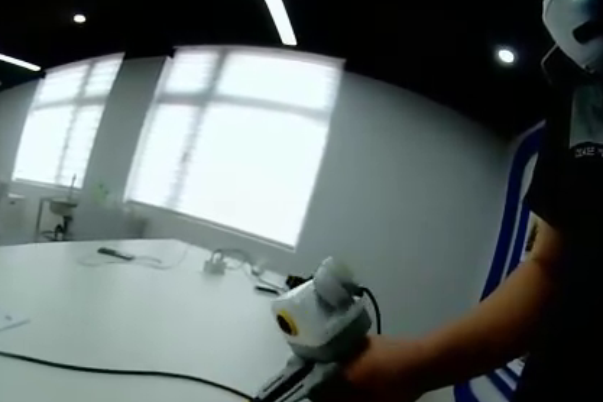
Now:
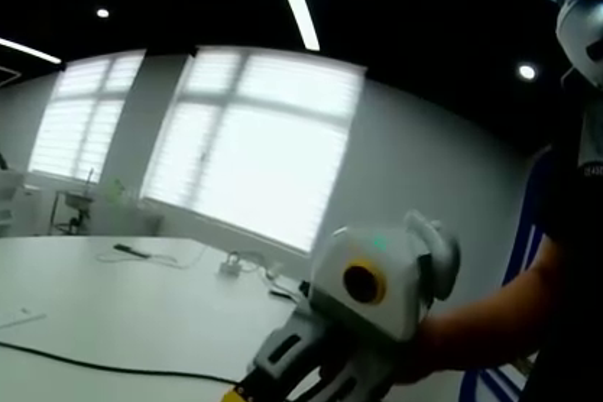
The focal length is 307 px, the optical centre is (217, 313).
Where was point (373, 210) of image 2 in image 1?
[357, 201]
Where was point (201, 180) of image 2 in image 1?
[184, 179]
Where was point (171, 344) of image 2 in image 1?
[156, 344]
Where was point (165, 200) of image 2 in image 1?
[149, 201]
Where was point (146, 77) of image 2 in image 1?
[125, 80]
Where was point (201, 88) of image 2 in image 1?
[180, 89]
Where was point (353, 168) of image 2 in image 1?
[335, 160]
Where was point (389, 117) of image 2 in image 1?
[369, 108]
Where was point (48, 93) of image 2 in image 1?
[29, 101]
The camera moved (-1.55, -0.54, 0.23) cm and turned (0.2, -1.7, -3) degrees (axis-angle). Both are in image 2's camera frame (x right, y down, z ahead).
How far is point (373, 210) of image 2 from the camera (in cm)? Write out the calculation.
Same point in image 1: (357, 201)
Lens distortion: too large to triangulate
Estimated depth ~ 209.4 cm
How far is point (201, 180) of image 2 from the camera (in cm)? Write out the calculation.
Same point in image 1: (184, 179)
Lens distortion: too large to triangulate
Estimated depth ~ 268.8 cm
